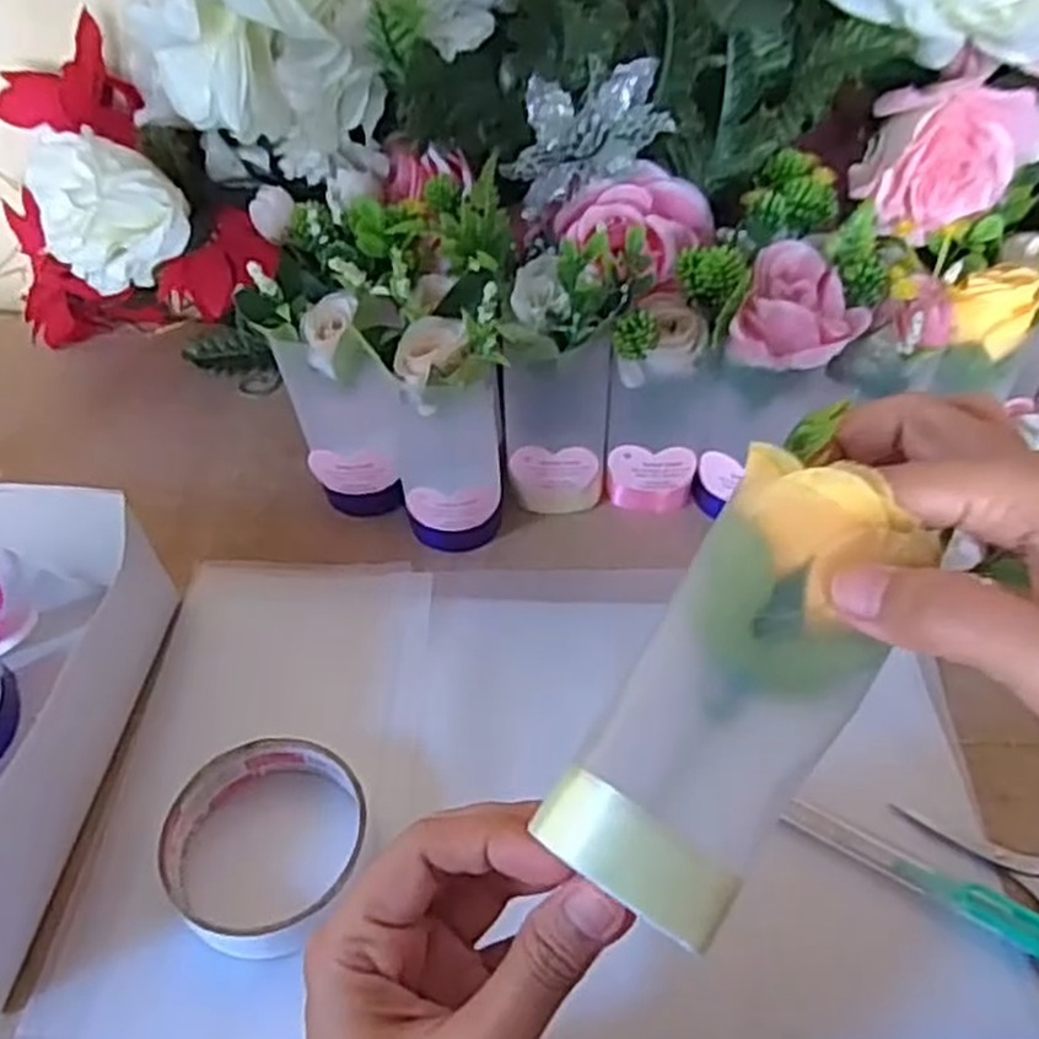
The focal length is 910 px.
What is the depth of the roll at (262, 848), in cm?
36.3
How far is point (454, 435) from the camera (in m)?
0.426
